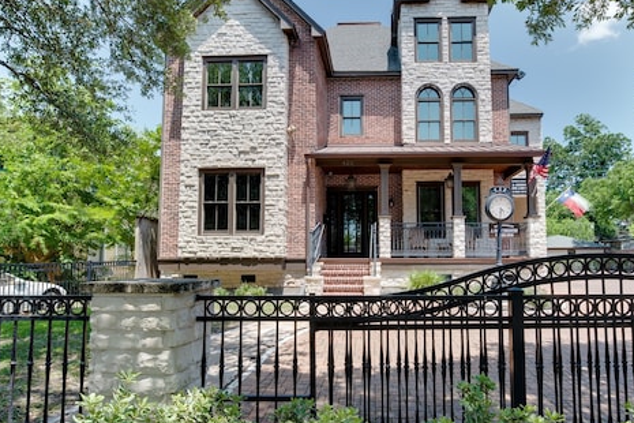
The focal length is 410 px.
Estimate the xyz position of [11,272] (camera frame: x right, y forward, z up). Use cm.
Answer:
(-934, 1351, -185)

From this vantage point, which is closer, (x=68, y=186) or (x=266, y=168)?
(x=266, y=168)

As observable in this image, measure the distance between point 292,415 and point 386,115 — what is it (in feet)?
44.7

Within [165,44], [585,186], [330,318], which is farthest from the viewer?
[585,186]

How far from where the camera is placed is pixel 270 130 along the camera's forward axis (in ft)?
41.2

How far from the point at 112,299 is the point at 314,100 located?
10.8 metres

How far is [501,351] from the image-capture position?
10.2 feet

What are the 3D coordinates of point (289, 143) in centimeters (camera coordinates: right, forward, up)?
(-81, 1288, 211)

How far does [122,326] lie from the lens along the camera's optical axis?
307cm

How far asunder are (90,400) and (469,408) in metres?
2.43

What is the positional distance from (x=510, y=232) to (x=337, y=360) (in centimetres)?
936

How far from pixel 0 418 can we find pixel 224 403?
3.02 m

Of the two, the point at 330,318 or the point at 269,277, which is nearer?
the point at 330,318

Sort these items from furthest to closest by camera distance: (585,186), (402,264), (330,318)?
(585,186), (402,264), (330,318)

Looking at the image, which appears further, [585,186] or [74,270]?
[585,186]

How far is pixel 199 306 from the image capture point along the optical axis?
11.5 ft

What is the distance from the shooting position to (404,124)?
48.7 feet

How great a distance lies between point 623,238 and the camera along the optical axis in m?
37.4

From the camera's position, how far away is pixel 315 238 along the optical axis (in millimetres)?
12602

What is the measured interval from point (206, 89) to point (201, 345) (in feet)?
35.6

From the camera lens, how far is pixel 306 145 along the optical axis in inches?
510

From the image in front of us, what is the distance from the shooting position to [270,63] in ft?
41.6

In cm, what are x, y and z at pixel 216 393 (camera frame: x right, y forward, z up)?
(-70, 299, -128)
